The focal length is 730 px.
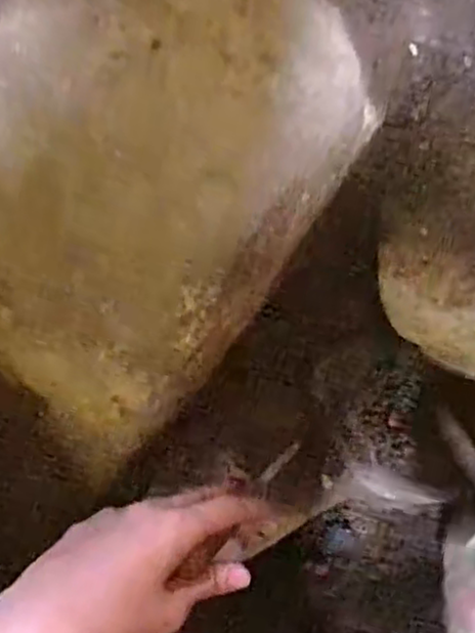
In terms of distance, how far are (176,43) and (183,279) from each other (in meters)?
0.12

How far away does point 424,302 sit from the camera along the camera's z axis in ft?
1.56

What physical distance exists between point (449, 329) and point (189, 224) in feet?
0.58

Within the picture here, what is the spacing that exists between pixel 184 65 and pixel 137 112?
0.03m

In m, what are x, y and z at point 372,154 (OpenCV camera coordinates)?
(0.091, -0.102, 0.518)

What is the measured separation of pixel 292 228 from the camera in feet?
1.57

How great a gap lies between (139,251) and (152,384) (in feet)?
0.28

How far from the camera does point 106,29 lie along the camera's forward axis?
16.25 inches

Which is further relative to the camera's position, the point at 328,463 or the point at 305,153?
the point at 328,463

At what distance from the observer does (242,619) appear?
22.89 inches

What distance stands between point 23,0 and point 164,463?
0.949 ft

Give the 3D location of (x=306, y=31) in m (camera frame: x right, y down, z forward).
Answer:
(0.037, -0.141, 0.418)

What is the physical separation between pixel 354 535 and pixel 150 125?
369 mm

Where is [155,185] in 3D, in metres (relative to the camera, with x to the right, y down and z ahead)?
(-0.043, -0.065, 0.421)

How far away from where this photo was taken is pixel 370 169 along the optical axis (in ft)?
1.71

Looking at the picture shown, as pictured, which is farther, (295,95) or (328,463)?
(328,463)

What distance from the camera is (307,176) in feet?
1.47

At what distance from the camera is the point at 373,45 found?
0.51 metres

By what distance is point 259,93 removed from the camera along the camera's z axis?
39.6 centimetres

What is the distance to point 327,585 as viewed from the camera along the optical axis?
0.59 meters
